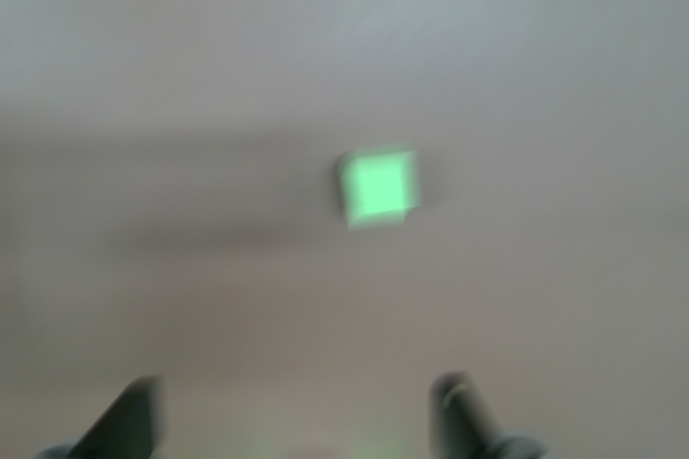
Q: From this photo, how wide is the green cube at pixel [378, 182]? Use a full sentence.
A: The real-world width of the green cube at pixel [378, 182] is close to 61mm.
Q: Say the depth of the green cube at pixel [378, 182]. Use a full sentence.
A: The scene depth at the green cube at pixel [378, 182] is 478mm.
